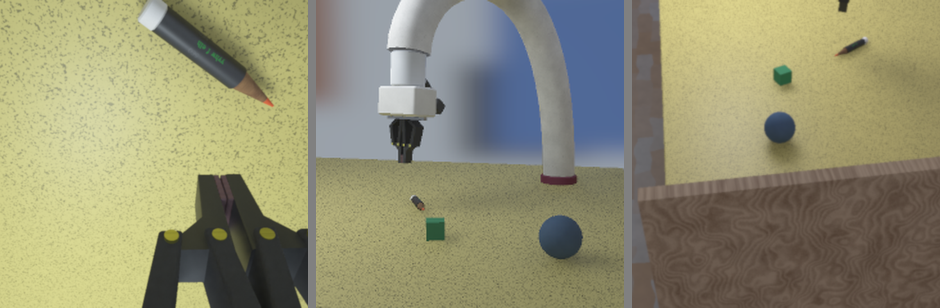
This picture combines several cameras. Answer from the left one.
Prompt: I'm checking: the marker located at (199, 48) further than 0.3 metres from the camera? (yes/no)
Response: No

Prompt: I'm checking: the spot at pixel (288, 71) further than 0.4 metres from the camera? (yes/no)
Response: No

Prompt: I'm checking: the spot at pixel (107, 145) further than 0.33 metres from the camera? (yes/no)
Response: No

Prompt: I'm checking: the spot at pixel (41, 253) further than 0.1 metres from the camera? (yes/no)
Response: Yes

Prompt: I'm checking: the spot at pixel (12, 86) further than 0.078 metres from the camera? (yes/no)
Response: Yes

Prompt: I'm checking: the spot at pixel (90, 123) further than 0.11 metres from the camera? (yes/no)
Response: Yes

